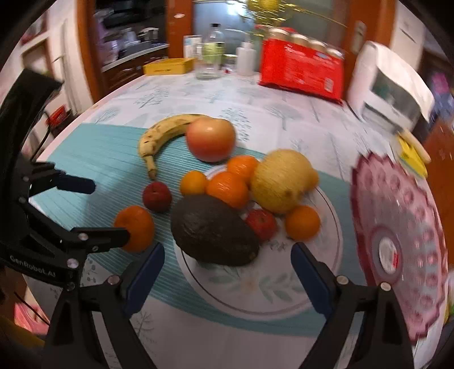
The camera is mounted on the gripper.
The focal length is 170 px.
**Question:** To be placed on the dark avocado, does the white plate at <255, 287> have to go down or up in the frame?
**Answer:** up

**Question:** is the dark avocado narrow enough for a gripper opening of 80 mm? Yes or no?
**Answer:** yes

